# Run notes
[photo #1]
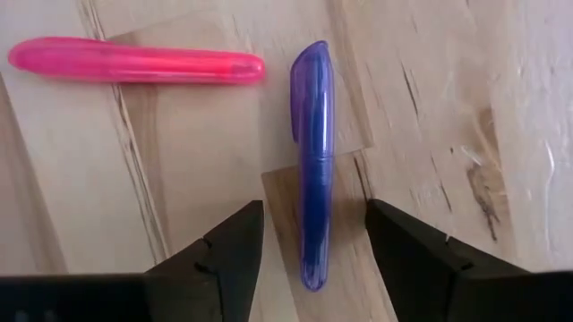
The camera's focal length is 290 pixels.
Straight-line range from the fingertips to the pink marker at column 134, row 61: 82 mm.
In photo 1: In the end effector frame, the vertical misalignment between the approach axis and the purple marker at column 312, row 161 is 24 mm up.
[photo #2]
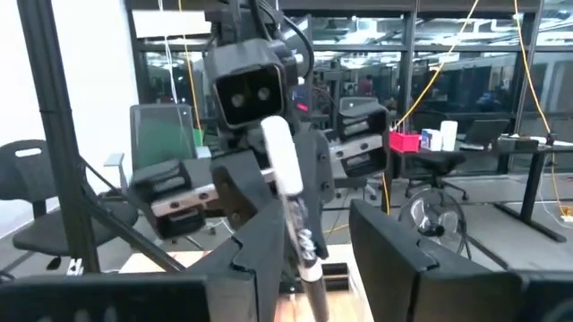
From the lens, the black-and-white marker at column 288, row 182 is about 119 mm away.
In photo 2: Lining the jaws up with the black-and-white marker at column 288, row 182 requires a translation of 12 mm to the left and 5 mm up.
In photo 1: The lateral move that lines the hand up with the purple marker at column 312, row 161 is 4 mm to the left.
